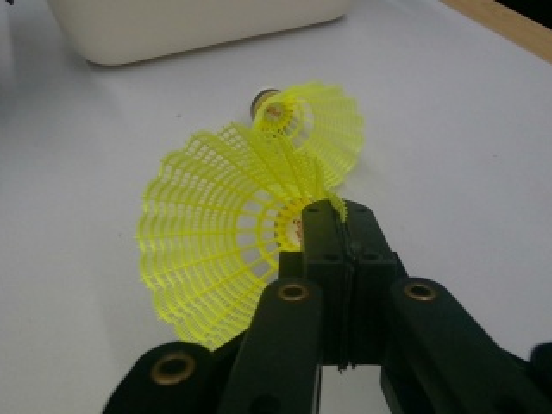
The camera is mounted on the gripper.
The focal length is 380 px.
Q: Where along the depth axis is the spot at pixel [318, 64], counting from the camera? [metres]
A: Around 0.299 m.
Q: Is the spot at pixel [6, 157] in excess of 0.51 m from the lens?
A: No.
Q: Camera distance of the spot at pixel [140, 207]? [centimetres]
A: Around 21.0 cm.
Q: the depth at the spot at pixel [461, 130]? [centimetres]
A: Around 24.6 cm.
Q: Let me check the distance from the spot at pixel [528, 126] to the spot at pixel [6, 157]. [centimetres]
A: Around 34.0 cm.
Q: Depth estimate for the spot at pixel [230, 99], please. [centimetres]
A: Around 27.1 cm.
